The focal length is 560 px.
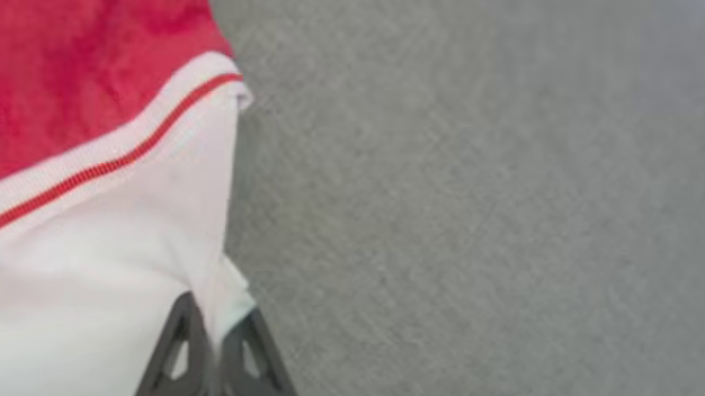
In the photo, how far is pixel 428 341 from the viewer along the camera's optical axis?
0.599 feet

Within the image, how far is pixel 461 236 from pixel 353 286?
0.137ft

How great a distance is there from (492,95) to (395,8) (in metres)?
0.044

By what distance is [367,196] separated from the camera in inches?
7.12

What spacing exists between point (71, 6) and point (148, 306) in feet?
0.276

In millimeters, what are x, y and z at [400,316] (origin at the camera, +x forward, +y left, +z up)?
(179, -15, -37)

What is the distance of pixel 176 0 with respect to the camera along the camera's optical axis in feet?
0.491

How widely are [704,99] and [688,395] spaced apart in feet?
0.386

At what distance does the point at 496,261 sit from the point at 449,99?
0.056m

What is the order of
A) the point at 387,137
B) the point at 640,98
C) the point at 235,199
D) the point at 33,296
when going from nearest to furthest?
the point at 33,296
the point at 235,199
the point at 387,137
the point at 640,98

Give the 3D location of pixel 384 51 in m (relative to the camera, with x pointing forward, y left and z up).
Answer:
(0.193, -0.009, 0.047)

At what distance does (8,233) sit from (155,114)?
48 mm

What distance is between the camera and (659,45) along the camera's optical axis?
0.257 meters

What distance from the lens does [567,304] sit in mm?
209

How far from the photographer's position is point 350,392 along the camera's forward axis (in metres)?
0.169

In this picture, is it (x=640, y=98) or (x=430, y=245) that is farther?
(x=640, y=98)

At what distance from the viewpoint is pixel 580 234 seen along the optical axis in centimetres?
21.7

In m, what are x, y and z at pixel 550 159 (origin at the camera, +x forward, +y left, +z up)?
(0.217, -0.066, 0.012)

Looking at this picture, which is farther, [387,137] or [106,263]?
[387,137]

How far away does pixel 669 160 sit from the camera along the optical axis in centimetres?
24.5

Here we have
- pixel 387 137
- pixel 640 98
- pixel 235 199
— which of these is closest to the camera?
pixel 235 199

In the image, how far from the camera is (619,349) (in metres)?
0.217

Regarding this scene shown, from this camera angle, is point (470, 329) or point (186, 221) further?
point (470, 329)
